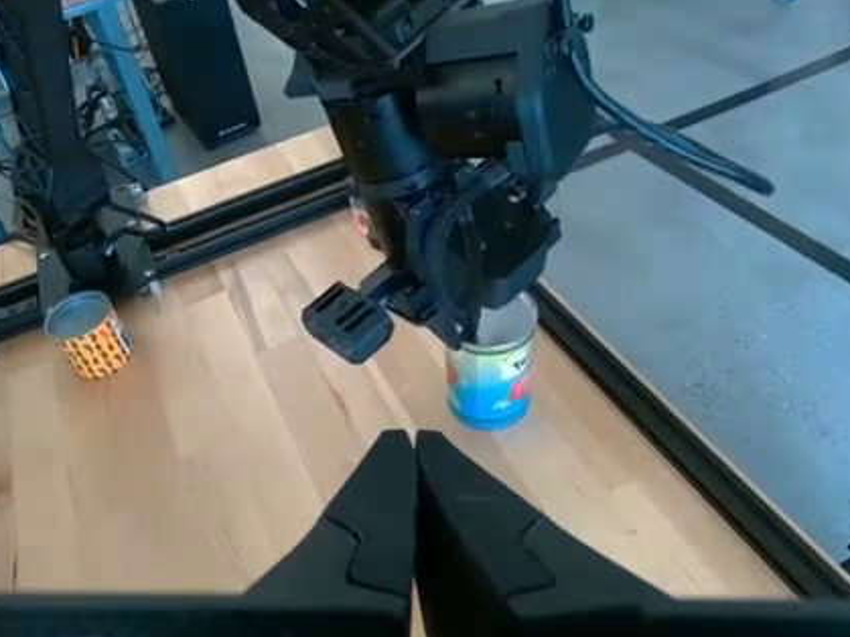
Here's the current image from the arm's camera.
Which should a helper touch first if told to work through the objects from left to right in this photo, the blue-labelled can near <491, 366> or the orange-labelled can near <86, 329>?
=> the orange-labelled can
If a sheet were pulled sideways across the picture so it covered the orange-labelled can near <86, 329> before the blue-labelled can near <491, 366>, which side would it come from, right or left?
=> left
